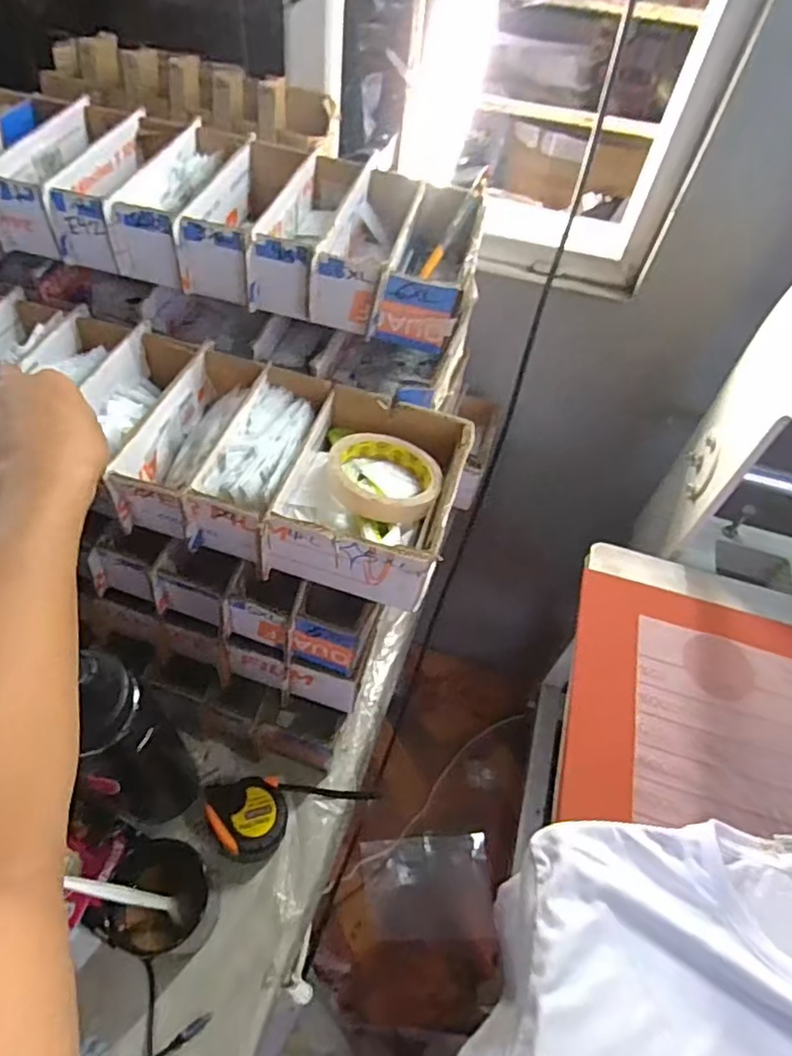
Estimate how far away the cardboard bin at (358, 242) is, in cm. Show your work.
Edges: (396, 174), (326, 327)
Real span ≈ 15.6 cm
Span in pixels = sqrt((396 - 326)^2 + (327 - 174)^2) = 168 px
Focal length ≈ 620 px
Distance from the camera = focal length * real span / span in pixels = 620 * 15.6 / 168 = 57.6 cm
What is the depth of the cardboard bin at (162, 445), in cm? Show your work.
Edges: (211, 347), (126, 530)
Real span ≈ 17.5 cm
Span in pixels = sqrt((211 - 126)^2 + (530 - 347)^2) = 202 px
Distance from the camera = focal length * real span / span in pixels = 620 * 17.5 / 202 = 53.7 cm
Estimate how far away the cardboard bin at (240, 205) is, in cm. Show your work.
Edges: (262, 140), (197, 294)
Real span ≈ 16.3 cm
Span in pixels = sqrt((262 - 197)^2 + (294 - 140)^2) = 167 px
Distance from the camera = focal length * real span / span in pixels = 620 * 16.3 / 167 = 60.5 cm
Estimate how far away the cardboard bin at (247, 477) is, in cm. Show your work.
Edges: (287, 370), (213, 551)
Real span ≈ 16.6 cm
Span in pixels = sqrt((287 - 213)^2 + (551 - 370)^2) = 196 px
Distance from the camera = focal length * real span / span in pixels = 620 * 16.6 / 196 = 52.5 cm
